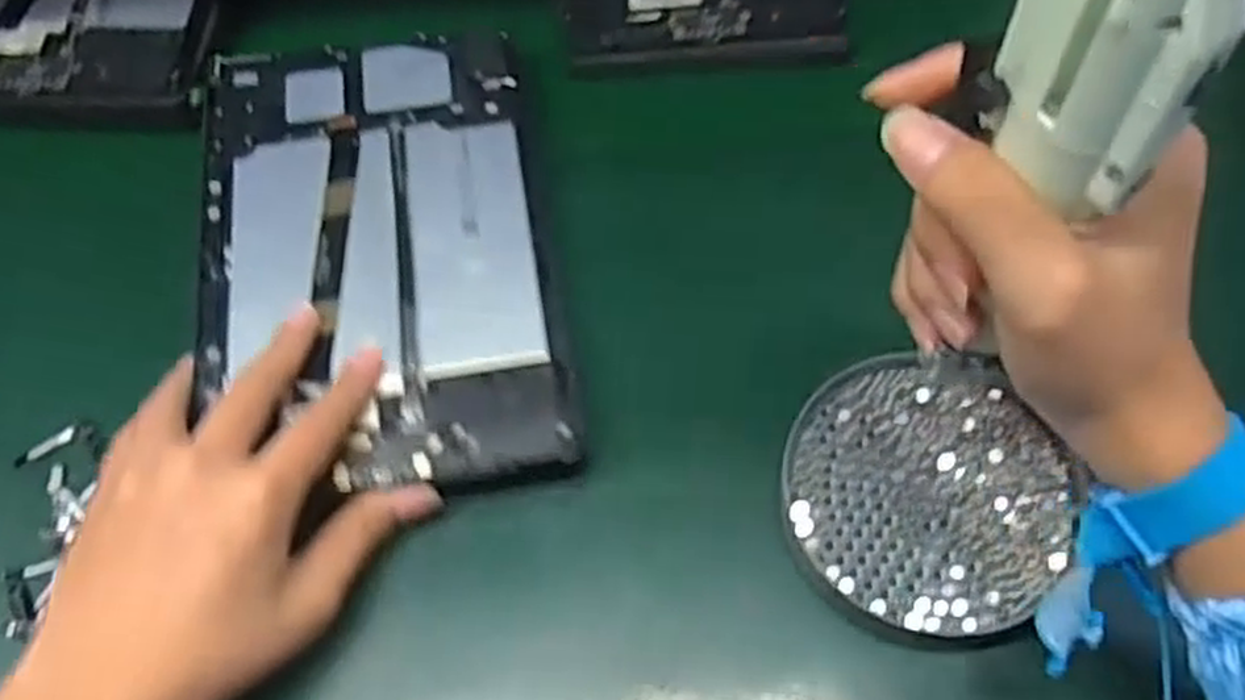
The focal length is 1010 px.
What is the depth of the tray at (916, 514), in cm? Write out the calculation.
Endpoints: (781, 491), (1087, 491)
Real span ~ 12.2 cm
Span in pixels = 1087 - 781 = 306 px
Depth = focal length * real span / span in pixels = 1010 * 12.2 / 306 = 40.3 cm
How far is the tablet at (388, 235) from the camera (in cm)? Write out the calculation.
Endpoints: (385, 45), (385, 485)
Real span ~ 19.5 cm
Span in pixels = 485 - 45 = 440 px
Depth = focal length * real span / span in pixels = 1010 * 19.5 / 440 = 44.8 cm
